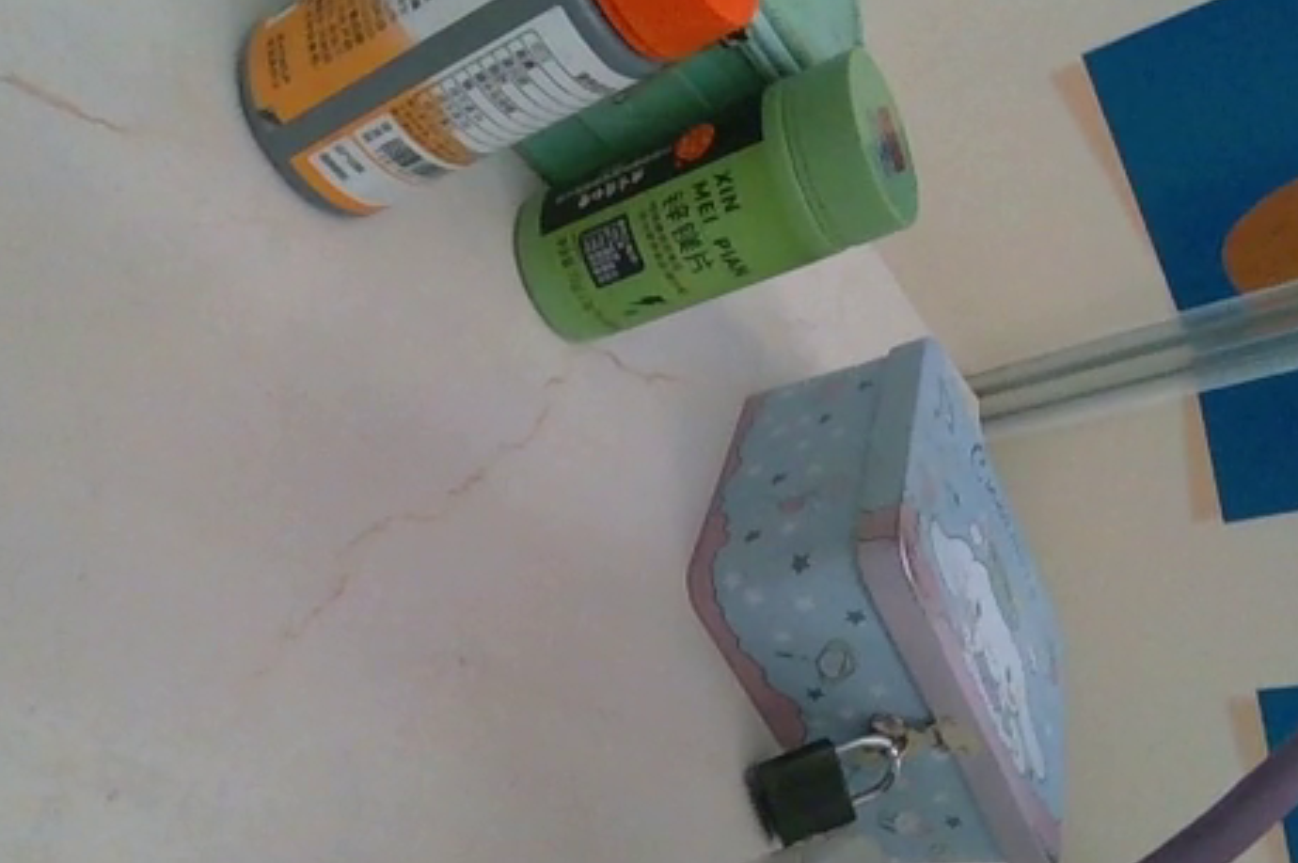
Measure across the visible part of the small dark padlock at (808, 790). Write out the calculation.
True size ~ 5.4 cm
Edge pixels: (753, 810), (899, 758)
Apparent size = sqrt((899 - 753)**2 + (810 - 758)**2) = 155 px
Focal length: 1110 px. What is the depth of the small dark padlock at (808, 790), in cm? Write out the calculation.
Depth = focal length * true size / apparent size = 1110 * 5.4 / 155 = 38.7 cm
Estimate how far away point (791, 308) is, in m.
0.520
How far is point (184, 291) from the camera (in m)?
0.235
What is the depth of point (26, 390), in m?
0.201
